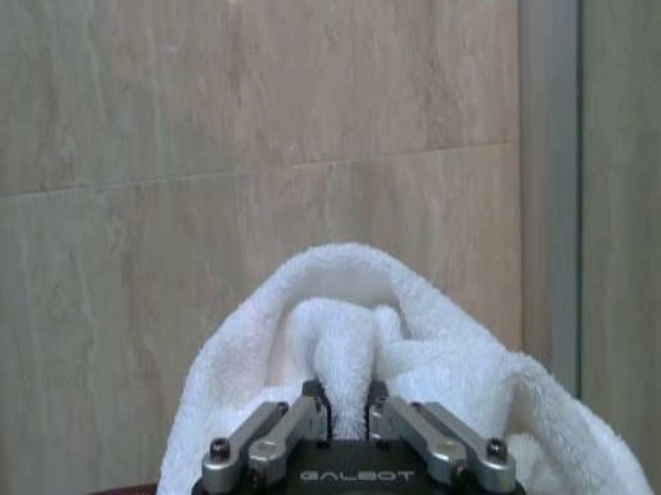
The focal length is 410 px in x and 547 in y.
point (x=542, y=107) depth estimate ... 341mm
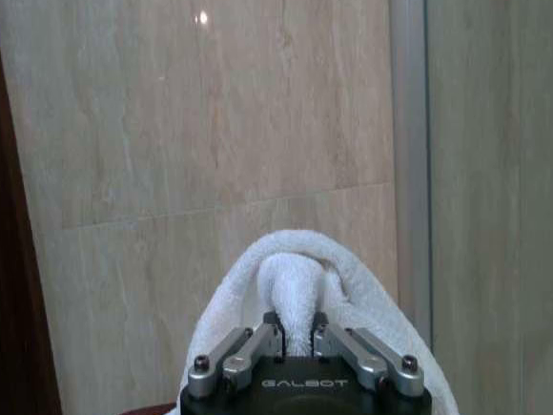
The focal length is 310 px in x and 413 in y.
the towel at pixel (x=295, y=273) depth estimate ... 197mm
